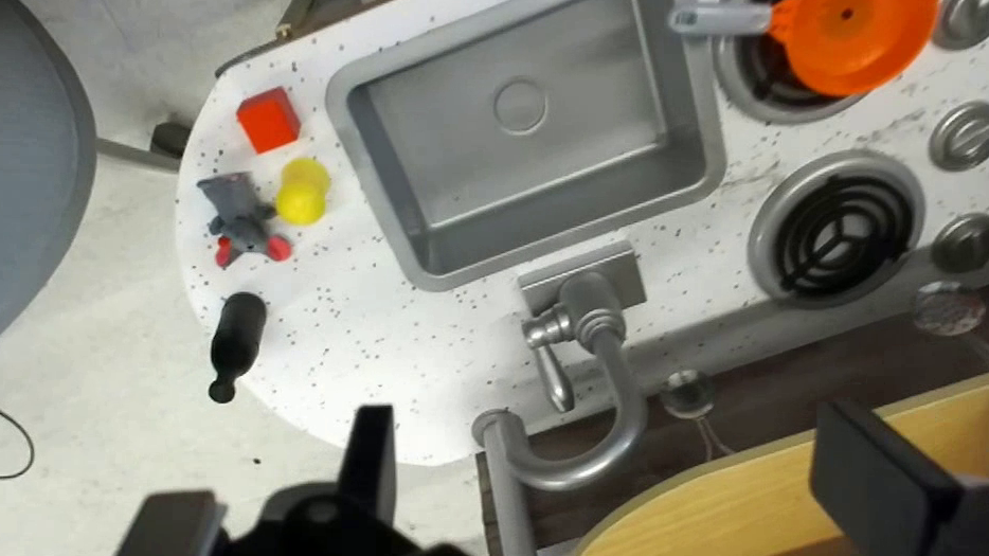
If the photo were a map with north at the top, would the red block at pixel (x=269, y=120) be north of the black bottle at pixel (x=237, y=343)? Yes
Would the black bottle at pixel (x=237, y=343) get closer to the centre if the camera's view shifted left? Yes
